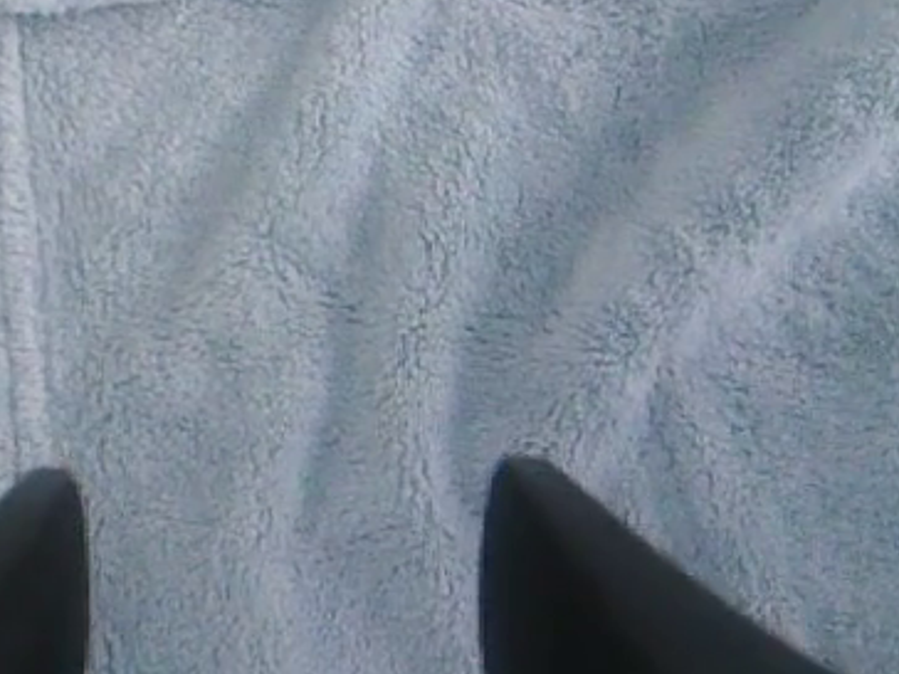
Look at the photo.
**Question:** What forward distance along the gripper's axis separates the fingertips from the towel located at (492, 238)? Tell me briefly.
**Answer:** Around 14.3 cm to go.

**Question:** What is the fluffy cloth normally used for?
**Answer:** drying or covering things

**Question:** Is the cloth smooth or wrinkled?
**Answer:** wrinkled

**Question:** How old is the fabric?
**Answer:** I can't tell the fabric's age from the photo.

